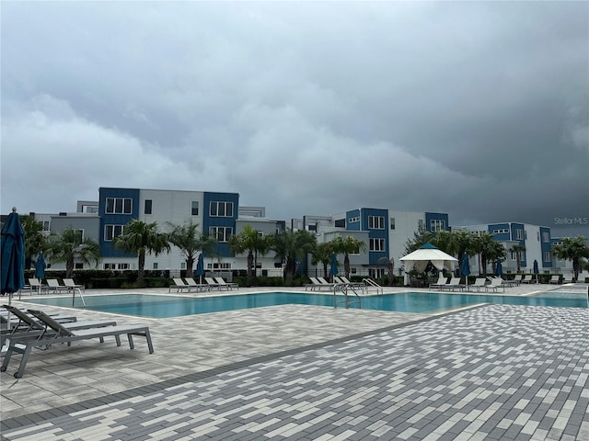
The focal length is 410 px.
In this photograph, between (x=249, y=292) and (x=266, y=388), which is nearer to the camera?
(x=266, y=388)

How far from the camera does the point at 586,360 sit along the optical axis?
21.2 ft

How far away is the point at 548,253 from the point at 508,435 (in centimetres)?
7699

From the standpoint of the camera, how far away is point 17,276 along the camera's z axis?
6.34 m

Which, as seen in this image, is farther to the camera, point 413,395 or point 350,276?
point 350,276

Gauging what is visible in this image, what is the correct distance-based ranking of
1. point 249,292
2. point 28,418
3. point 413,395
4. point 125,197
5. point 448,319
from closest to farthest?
point 28,418
point 413,395
point 448,319
point 249,292
point 125,197

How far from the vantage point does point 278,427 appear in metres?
3.70

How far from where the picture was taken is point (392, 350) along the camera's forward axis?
7238 millimetres

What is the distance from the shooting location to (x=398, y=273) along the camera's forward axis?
48719mm

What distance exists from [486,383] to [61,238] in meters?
31.7

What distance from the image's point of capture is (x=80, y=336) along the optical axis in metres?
5.96

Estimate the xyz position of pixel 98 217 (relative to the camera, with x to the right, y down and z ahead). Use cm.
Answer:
(-1848, -30, 3831)

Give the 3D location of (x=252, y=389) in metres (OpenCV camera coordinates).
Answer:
(-0.50, 2.02, 4.88)

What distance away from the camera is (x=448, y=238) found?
36938 millimetres

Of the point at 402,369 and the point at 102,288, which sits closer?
the point at 402,369

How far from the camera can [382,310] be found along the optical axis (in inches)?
584

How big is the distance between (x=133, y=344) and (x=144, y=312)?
7.17 meters

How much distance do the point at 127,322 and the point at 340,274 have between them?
3179cm

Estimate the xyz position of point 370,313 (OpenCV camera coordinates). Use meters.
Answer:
(2.47, 3.04, 13.24)

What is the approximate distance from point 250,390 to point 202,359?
1.86 metres

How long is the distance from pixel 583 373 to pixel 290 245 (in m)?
27.7

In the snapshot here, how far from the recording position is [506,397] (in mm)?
4617

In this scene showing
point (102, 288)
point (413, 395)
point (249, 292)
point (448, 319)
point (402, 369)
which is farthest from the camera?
point (102, 288)
